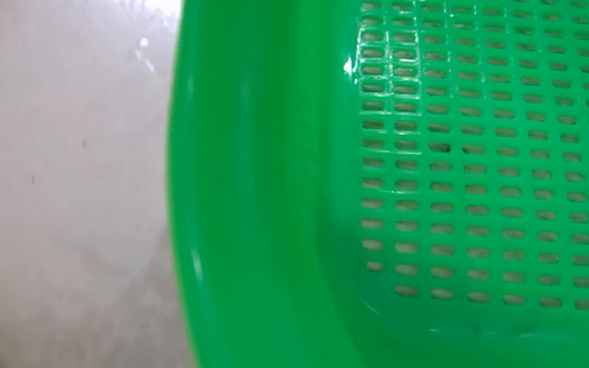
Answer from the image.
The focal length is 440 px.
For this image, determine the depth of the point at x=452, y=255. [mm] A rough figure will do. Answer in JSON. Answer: {"value_mm": 151}
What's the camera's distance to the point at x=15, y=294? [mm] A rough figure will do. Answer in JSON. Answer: {"value_mm": 144}
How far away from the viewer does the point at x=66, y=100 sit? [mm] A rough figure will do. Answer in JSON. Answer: {"value_mm": 161}
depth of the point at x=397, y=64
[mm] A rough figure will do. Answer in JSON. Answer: {"value_mm": 167}
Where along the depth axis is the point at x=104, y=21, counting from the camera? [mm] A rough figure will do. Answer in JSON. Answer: {"value_mm": 170}
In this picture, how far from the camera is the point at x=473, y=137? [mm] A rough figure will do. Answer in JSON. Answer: {"value_mm": 164}
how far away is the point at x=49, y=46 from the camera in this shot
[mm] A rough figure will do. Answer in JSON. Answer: {"value_mm": 165}
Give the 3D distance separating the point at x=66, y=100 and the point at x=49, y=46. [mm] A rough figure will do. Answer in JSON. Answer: {"value_mm": 25}
